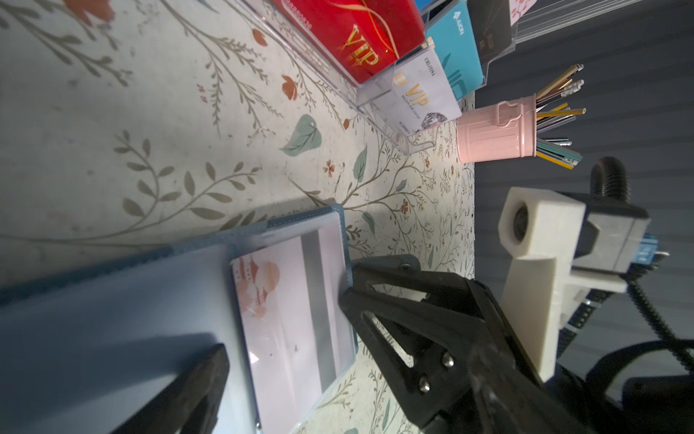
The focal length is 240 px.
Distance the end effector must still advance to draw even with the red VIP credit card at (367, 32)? Approx. 4.3 inches
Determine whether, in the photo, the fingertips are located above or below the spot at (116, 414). Above
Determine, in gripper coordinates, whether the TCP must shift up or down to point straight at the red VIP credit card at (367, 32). Up
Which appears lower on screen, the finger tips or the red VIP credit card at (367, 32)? The finger tips
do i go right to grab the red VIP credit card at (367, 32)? Yes
